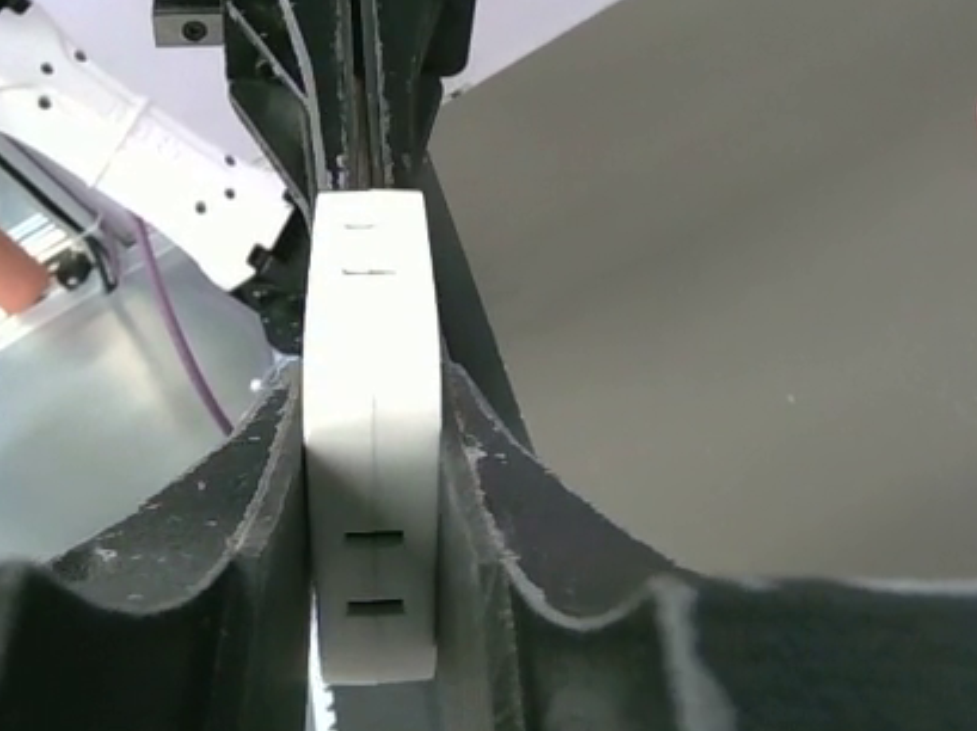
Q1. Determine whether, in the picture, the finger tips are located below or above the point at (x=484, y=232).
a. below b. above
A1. a

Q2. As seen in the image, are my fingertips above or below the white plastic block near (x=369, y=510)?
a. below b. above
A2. b

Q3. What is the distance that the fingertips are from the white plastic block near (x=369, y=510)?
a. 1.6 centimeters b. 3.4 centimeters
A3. b

